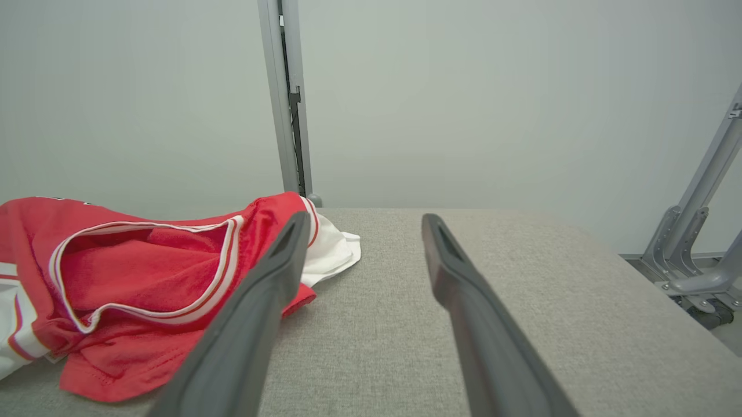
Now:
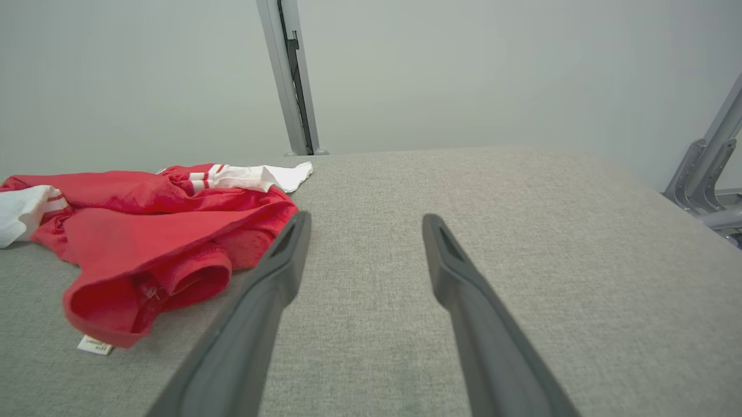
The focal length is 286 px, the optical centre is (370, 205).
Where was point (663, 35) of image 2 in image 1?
[637, 111]
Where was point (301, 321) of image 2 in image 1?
[282, 403]
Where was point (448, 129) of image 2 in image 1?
[438, 184]
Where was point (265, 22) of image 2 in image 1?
[271, 76]
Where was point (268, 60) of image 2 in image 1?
[270, 110]
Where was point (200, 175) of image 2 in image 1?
moved
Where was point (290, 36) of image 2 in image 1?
[293, 90]
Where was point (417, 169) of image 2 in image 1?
[405, 233]
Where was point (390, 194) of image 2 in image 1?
[378, 261]
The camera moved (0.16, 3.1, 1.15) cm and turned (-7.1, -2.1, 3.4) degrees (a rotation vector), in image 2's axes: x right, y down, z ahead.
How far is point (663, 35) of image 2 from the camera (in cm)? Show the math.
Match in image 1: (637, 111)
Lens distortion: too large to triangulate
Depth: about 55.9 cm
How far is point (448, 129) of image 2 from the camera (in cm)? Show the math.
Match in image 1: (438, 184)
Lens distortion: small
Corrected for the turn = (438, 184) rotated by (7.1, 2.1, -3.4) degrees = (448, 143)
Parallax in y = 143 - 129 = 14 px
Pixels from centre = 143 - 205 = -62 px
Depth = (focal length * move down - pixels from centre * move ahead) / parallax = (286 * 3.1 - (-62) * 1.15) / 14 = (886.6 - (-71.3)) / 14 = 957.9 / 14 = 68.4 cm
